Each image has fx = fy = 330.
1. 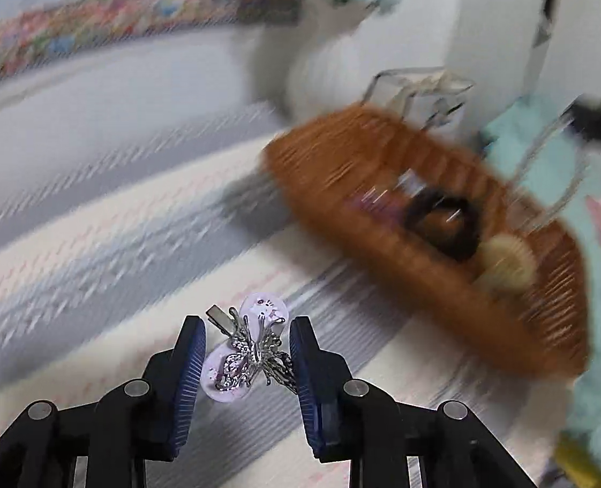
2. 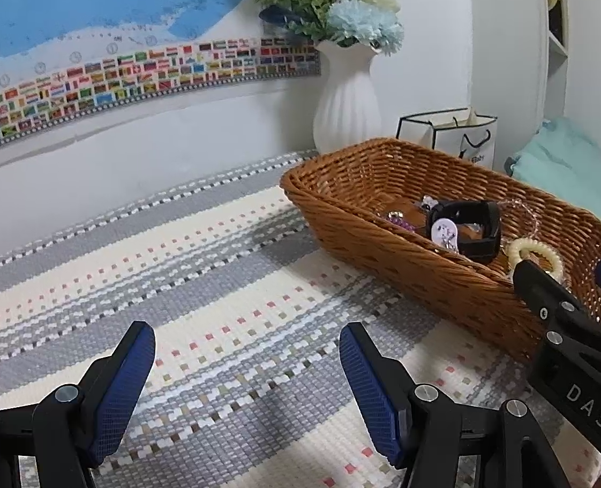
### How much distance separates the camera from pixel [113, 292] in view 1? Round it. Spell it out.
Eight inches.

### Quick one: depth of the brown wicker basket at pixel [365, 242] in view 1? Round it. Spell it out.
Eight inches.

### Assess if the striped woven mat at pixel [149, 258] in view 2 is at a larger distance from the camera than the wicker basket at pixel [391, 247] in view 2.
Yes.

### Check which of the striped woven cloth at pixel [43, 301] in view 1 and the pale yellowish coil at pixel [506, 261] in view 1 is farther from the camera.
The pale yellowish coil.

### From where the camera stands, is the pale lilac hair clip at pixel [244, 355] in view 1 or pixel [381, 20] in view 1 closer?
The pale lilac hair clip at pixel [244, 355] in view 1.

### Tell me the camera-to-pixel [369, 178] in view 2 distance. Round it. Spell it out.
Fourteen inches.

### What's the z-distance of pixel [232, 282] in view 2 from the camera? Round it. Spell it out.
Ten inches.

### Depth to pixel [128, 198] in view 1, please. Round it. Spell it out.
Eleven inches.

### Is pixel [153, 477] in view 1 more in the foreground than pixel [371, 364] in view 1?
Yes.

